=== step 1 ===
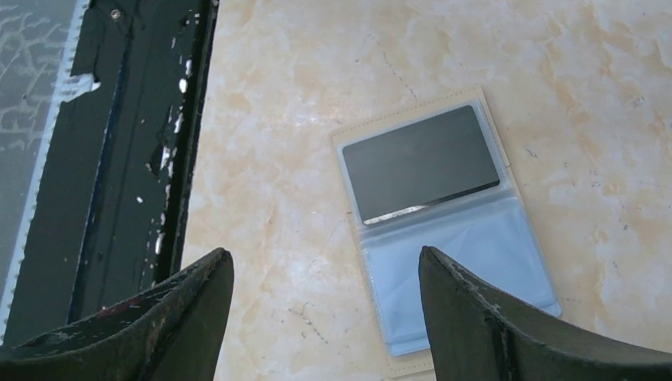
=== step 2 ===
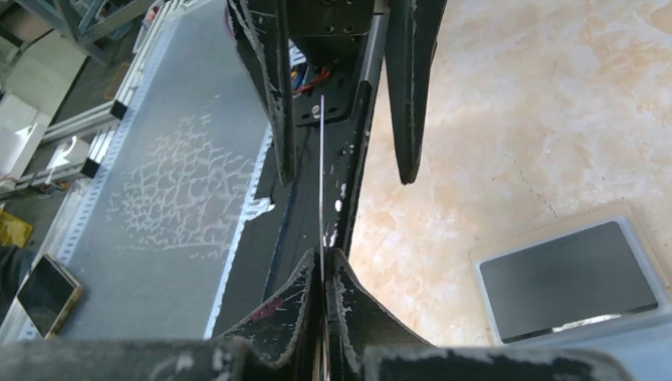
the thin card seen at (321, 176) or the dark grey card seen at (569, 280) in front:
the dark grey card
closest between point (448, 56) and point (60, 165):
point (448, 56)
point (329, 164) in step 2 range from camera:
430 mm
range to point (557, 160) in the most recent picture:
305 mm
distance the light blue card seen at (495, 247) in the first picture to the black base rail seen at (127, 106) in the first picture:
294 mm
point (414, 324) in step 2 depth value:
307 mm
